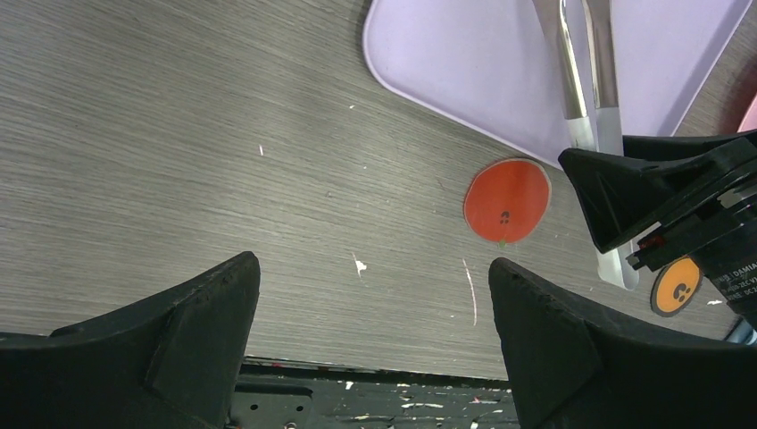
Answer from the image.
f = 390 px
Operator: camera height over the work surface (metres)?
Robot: 0.274
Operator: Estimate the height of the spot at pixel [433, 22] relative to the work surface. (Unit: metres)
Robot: 0.000
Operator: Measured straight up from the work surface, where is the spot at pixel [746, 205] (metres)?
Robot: 0.166
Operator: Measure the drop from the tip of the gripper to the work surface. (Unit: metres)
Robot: 0.147
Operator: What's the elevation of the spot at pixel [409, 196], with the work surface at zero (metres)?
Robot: 0.000
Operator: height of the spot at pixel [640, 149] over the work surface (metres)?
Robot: 0.073
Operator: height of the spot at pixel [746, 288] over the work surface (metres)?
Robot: 0.170
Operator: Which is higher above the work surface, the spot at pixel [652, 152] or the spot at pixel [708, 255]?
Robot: spot at pixel [708, 255]
